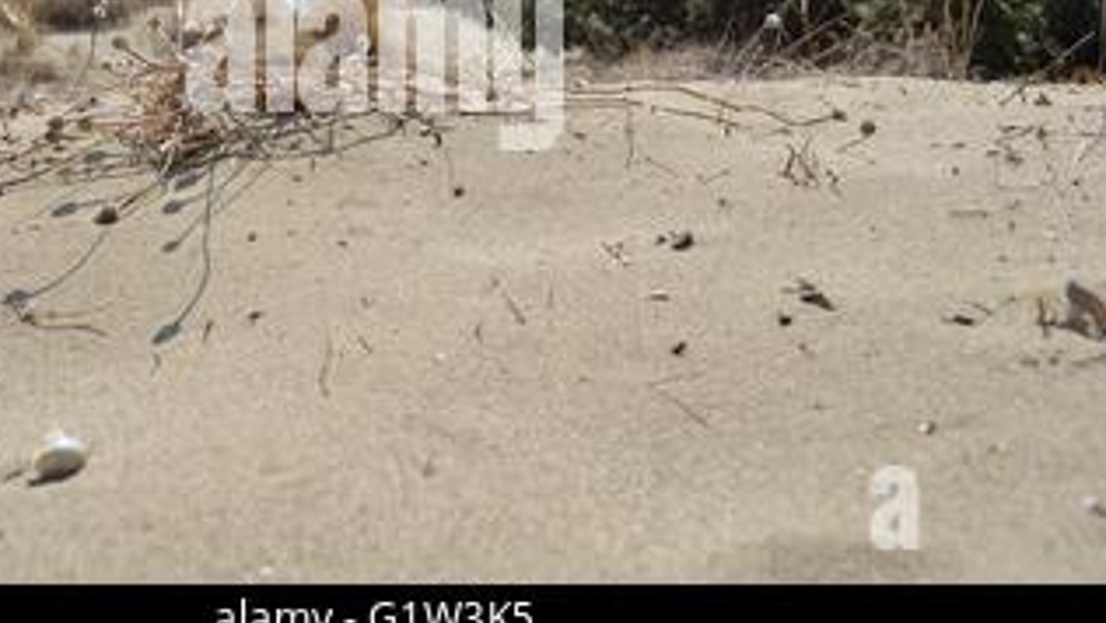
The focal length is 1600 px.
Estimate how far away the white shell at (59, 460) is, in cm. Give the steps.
Edge pixels: (32, 458), (87, 458)
Physical size ≈ 7.7 cm
Size in pixels = 87 - 32 = 55 px
Depth = focal length × physical size / size in pixels = 1600 × 7.7 / 55 = 224.0 cm
